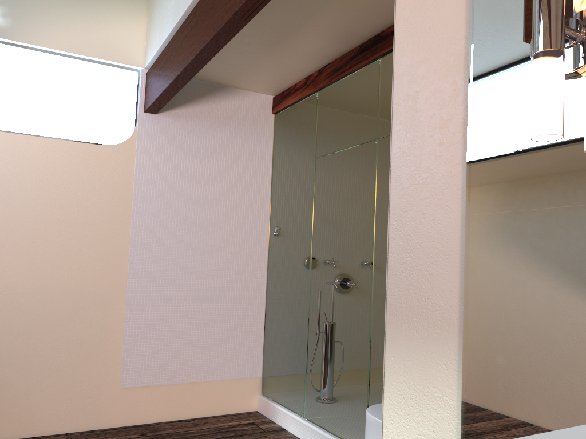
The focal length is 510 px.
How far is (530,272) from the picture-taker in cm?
79

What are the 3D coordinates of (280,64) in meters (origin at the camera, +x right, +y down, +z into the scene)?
(-0.09, -1.21, 3.50)

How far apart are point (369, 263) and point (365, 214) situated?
0.29m

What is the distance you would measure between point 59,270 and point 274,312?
1537mm

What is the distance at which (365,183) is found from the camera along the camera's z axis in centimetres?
296

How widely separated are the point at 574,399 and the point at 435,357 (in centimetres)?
28

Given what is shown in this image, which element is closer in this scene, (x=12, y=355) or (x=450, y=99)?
(x=450, y=99)

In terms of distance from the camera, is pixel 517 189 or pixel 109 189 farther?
pixel 109 189

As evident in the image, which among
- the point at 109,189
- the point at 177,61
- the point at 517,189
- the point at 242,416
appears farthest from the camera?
the point at 242,416

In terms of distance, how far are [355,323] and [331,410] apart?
0.61 m

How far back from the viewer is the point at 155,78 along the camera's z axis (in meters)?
3.38

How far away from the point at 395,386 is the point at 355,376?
75.8 inches

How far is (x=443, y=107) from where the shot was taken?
100 cm

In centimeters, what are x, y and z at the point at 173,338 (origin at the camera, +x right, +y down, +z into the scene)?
(-87, 71, 367)

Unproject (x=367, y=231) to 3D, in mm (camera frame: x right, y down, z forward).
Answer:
(428, -46, 2907)

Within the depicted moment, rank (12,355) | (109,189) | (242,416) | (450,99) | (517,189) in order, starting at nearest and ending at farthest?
(517,189), (450,99), (12,355), (109,189), (242,416)

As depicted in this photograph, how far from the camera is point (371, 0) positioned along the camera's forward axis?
8.65 feet

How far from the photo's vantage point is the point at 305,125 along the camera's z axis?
12.0ft

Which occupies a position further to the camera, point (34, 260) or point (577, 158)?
point (34, 260)

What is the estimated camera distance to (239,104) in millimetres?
3992

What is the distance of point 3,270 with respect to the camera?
10.4ft

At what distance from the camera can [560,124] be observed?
70cm

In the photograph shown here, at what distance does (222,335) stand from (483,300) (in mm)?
3165
